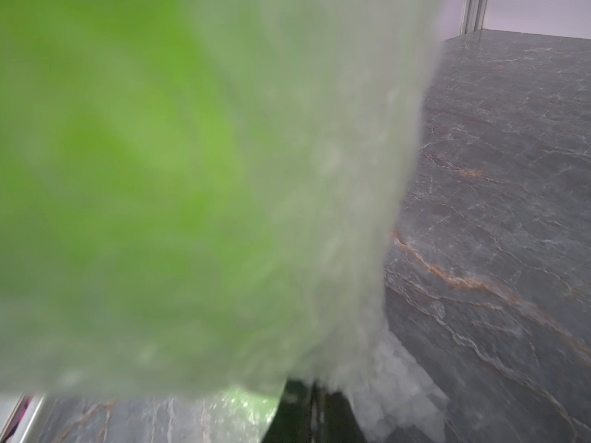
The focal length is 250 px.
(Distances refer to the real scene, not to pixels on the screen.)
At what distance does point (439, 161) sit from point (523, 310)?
148mm

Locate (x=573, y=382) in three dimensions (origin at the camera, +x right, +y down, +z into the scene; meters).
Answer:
(0.125, 0.068, 0.105)

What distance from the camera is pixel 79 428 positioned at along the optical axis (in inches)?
5.99

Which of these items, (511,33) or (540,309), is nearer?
(540,309)

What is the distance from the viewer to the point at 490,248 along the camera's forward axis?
16.0 cm

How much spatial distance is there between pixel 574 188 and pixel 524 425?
17.1cm

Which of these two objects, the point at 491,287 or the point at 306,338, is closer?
the point at 306,338

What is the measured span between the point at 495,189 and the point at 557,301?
0.310ft

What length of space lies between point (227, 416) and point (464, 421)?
114mm

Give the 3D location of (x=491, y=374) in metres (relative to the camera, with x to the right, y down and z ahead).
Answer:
(0.095, 0.069, 0.116)

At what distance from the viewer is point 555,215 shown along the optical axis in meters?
0.164

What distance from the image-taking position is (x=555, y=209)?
16.7 cm

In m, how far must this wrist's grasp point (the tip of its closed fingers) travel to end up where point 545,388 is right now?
0.109

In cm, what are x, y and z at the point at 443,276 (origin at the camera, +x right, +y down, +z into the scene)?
(9.5, 3.3, 15.6)

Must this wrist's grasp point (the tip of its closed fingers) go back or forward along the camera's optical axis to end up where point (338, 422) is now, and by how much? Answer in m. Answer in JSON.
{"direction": "back", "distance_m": 0.036}

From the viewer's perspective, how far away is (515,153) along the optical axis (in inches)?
8.55

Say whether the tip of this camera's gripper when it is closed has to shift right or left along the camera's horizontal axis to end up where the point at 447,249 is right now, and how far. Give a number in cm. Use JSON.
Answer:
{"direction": "right", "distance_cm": 10.0}

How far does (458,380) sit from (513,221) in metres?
0.118

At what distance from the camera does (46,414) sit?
164 mm

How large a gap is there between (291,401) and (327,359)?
0.072 ft

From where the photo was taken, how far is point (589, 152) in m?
0.195

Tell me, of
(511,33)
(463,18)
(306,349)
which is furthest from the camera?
(463,18)

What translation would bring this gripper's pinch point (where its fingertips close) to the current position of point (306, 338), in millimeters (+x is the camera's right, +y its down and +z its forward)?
(-3, -9, -5)

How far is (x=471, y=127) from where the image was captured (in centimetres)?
26.4

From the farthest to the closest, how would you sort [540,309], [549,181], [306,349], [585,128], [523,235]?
[585,128], [549,181], [523,235], [540,309], [306,349]

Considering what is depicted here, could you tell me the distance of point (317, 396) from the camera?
0.238 feet
